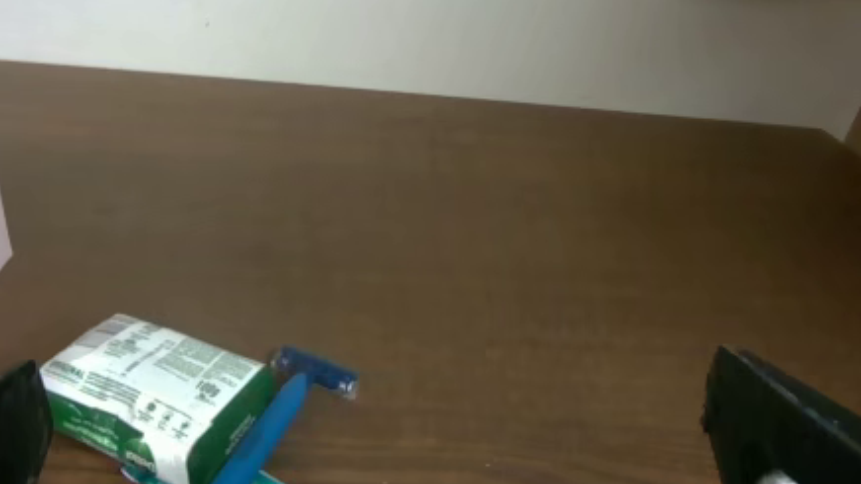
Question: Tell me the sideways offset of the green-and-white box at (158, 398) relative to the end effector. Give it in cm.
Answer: 7.6 centimeters to the left

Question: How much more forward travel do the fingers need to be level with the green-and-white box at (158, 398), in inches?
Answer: 4.5 inches

